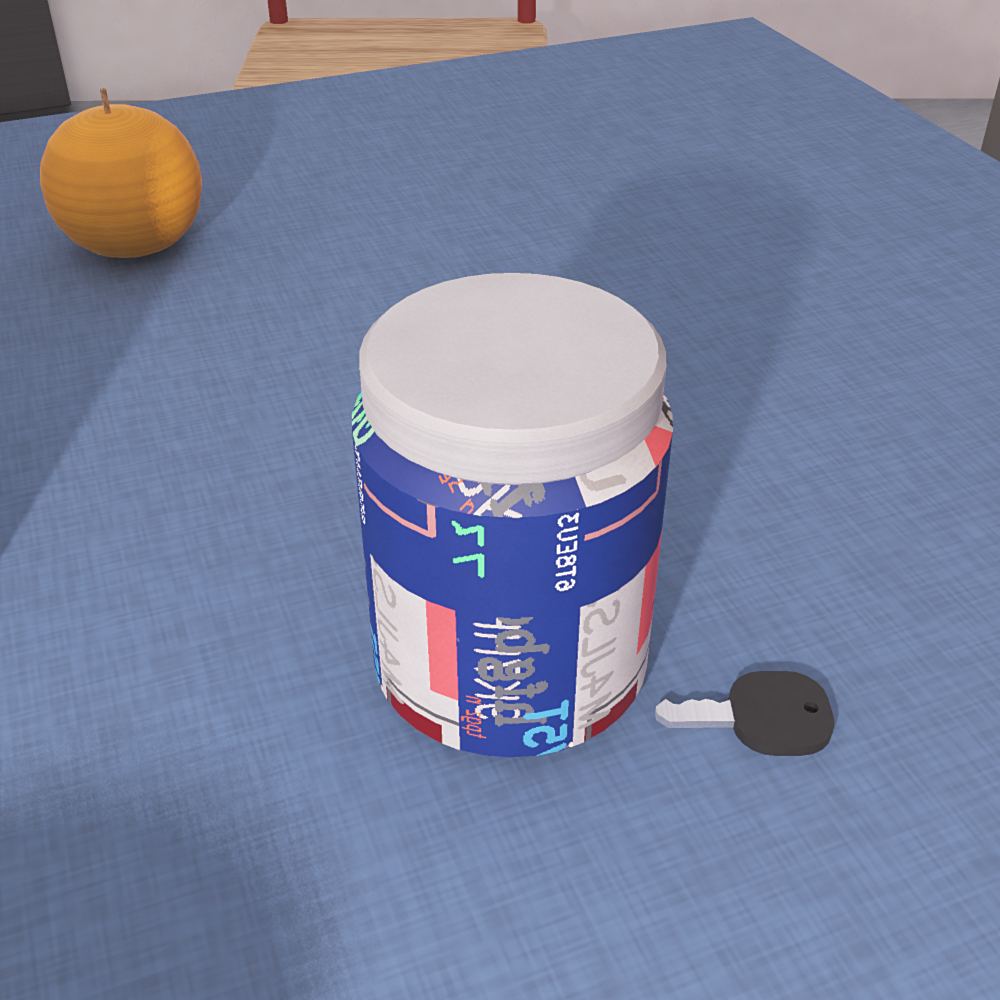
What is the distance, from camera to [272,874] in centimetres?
29.9

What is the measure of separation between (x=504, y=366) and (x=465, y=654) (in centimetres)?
7.1

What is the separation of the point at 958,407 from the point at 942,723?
0.520 feet

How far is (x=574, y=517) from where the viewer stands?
0.885 feet

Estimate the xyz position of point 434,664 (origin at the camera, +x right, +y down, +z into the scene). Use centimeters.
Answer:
(-1.6, 4.1, 30.4)

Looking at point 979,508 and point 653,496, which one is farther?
point 979,508

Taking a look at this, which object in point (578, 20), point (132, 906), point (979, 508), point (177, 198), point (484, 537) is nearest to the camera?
point (484, 537)

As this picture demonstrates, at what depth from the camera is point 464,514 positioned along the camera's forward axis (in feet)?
0.880

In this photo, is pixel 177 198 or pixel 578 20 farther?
pixel 578 20

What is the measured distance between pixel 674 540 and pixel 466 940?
15.6cm

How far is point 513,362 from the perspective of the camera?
278mm

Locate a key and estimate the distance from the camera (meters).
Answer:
(763, 713), 0.333 meters

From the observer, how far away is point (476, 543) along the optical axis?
27.3cm

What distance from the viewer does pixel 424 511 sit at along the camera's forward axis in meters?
0.273

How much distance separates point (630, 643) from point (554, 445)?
0.247 feet

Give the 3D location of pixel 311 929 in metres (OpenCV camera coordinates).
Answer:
(-0.044, 0.101, 0.287)

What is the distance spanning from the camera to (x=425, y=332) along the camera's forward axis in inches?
11.34

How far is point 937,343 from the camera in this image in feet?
1.596
